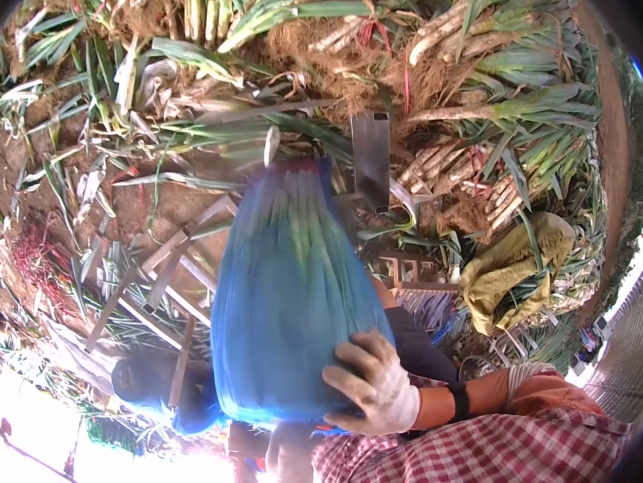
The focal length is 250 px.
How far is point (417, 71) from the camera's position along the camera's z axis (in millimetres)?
399

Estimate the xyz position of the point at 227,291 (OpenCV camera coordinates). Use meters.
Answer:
(-0.142, 0.076, 0.352)

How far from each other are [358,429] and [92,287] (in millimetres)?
1138

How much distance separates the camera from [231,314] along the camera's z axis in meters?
0.32

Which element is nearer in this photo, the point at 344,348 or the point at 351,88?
the point at 344,348

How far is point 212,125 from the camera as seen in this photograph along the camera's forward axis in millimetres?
566

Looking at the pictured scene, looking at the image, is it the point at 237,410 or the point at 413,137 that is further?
the point at 413,137

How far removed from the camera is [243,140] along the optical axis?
617 millimetres

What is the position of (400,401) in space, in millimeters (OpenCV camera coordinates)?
(95, 181, 232)

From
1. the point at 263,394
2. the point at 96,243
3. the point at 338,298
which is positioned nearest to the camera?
the point at 263,394

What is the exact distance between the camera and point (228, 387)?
0.27 m

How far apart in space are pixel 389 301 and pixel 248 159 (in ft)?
1.77

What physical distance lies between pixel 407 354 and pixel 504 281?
59.7 centimetres

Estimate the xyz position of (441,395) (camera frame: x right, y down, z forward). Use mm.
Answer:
(161, 196, 249)

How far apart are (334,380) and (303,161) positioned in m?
0.57

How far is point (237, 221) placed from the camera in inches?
20.38

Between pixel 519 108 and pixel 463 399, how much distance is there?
63.5cm

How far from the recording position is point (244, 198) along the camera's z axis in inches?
23.27

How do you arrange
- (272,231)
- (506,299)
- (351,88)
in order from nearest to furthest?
(272,231) → (351,88) → (506,299)

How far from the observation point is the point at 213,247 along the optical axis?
2.498 ft

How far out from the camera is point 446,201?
0.84 metres

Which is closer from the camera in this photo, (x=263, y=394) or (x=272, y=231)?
(x=263, y=394)

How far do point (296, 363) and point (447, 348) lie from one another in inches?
54.88
